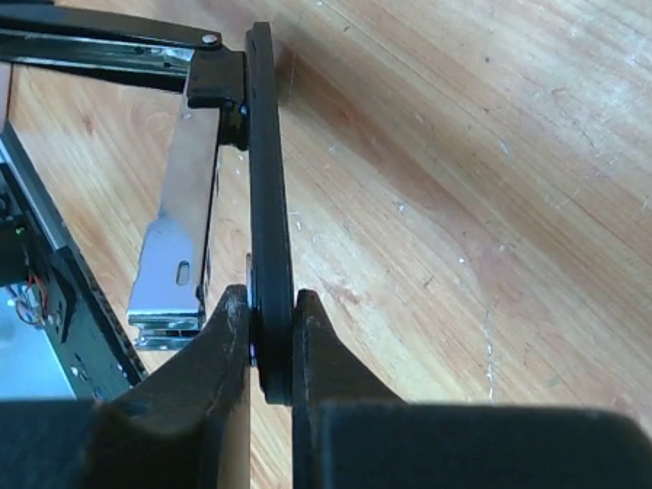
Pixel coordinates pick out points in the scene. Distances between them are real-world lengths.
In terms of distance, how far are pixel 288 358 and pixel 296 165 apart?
5.22 inches

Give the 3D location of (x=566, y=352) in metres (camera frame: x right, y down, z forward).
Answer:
(0.072, 0.032, 0.172)

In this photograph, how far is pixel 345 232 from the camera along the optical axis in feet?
0.75

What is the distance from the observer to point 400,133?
0.20m

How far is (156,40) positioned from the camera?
0.22 m

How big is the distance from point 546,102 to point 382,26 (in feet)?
0.22

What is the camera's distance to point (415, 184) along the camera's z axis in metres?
0.20

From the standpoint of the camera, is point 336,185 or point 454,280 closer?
point 454,280

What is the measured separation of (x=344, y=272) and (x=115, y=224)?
22.8 cm

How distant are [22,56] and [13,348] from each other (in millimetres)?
599

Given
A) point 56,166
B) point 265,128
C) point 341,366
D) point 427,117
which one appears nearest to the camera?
point 341,366

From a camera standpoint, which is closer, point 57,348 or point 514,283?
point 514,283

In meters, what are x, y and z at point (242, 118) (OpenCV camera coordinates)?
(-0.029, -0.044, 0.197)

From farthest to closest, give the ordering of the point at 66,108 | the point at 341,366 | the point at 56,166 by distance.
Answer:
1. the point at 56,166
2. the point at 66,108
3. the point at 341,366

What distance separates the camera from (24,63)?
227 millimetres

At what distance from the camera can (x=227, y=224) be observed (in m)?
0.29

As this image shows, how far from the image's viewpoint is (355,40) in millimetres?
205

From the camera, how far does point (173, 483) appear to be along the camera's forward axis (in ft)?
0.16

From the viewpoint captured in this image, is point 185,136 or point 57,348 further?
point 57,348

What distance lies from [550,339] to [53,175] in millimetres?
436

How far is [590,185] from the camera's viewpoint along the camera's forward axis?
157mm

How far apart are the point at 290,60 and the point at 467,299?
0.12 m

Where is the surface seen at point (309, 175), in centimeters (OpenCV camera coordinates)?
(-0.7, -2.9, 23.9)
